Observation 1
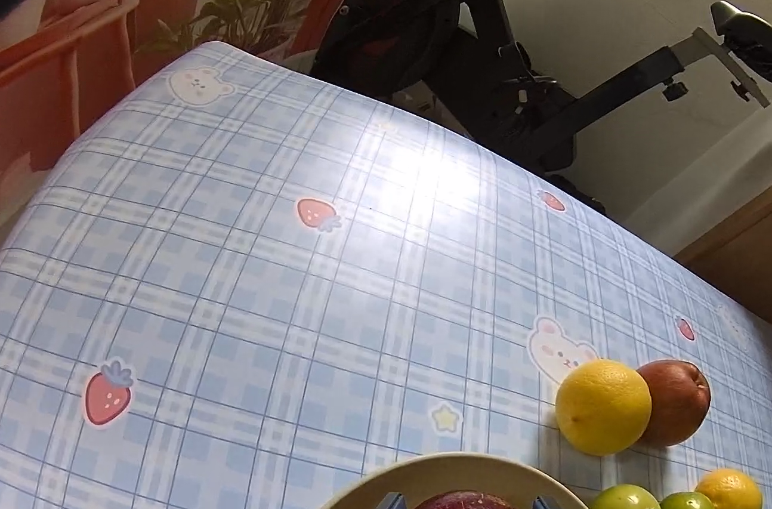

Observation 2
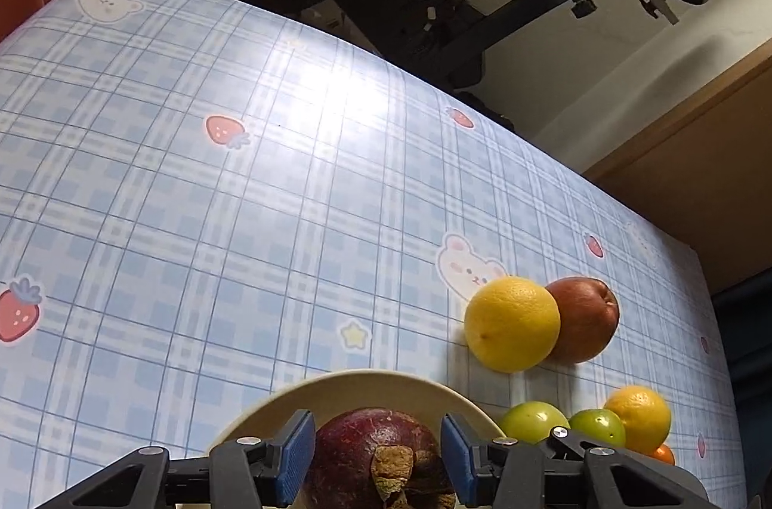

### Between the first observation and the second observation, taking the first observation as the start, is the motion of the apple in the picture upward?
Yes.

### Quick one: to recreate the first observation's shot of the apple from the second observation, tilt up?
Yes.

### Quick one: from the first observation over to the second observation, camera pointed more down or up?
Down.

